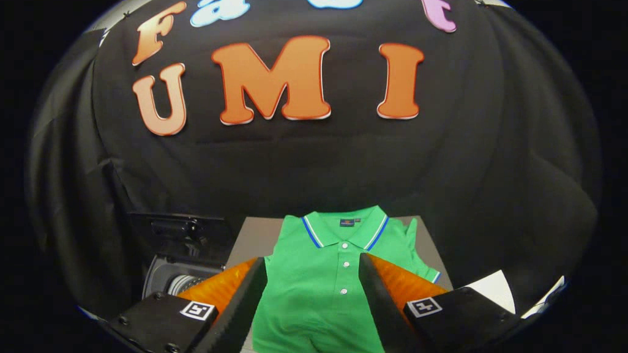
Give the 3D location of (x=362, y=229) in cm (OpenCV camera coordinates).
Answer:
(9.0, 11.3, 35.8)

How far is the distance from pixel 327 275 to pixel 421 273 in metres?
0.155

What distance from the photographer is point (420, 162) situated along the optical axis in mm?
777

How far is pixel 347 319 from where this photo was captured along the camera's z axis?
0.203 m

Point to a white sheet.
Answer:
(494,289)

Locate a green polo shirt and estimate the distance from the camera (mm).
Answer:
[323,289], 251 mm

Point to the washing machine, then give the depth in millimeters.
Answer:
(176, 279), 468 millimeters

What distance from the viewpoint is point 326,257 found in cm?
30.1

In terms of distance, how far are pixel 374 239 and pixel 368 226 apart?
0.038 metres

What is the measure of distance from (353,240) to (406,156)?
1.896ft

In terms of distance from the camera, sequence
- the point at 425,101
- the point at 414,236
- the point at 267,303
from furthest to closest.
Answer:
the point at 425,101, the point at 414,236, the point at 267,303

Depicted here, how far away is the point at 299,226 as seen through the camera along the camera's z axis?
0.371m

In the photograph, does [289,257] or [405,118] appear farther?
[405,118]

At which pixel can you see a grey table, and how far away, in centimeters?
(250, 240), 34.6 centimeters

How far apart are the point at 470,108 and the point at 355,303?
3.035 ft

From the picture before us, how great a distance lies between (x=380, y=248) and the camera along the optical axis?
0.315m

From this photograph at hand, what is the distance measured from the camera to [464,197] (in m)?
0.869

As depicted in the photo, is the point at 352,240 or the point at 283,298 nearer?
the point at 283,298

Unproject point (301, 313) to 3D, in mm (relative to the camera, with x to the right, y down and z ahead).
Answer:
(-17, 215, 213)

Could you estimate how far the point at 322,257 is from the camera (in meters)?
0.300

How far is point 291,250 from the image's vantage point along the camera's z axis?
0.318m
